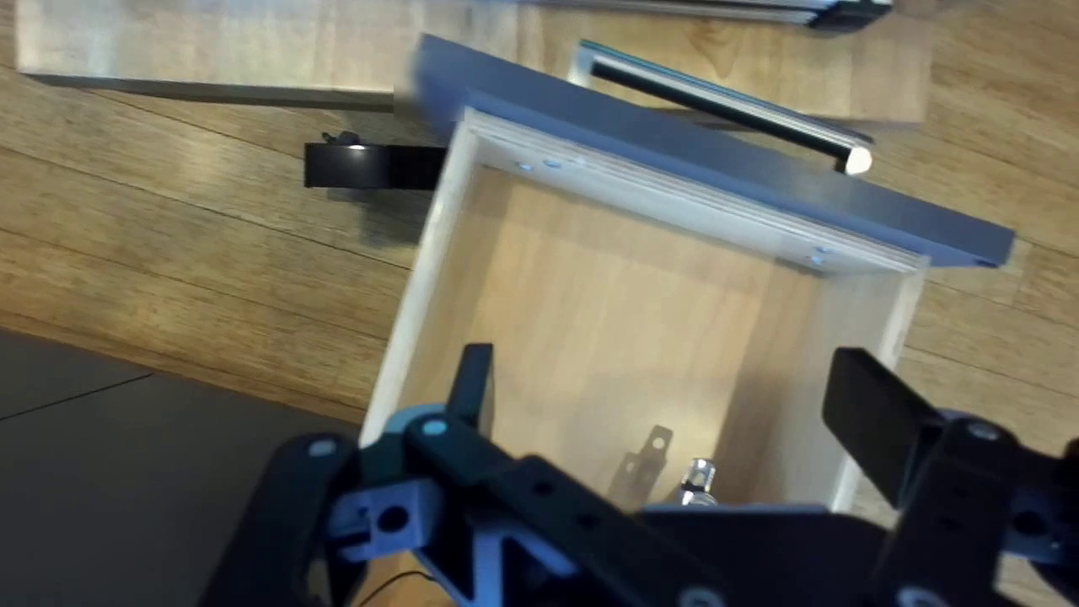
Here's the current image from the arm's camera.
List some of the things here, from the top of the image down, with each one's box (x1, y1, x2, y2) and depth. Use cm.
wooden drawer: [361, 39, 1012, 509]; 42.4 cm
silver metal object: [567, 40, 872, 175]; 35.3 cm
black bracket: [303, 132, 446, 191]; 106.9 cm
dark gray cabinet: [0, 334, 357, 607]; 66.9 cm
silver metal object: [678, 459, 717, 506]; 39.0 cm

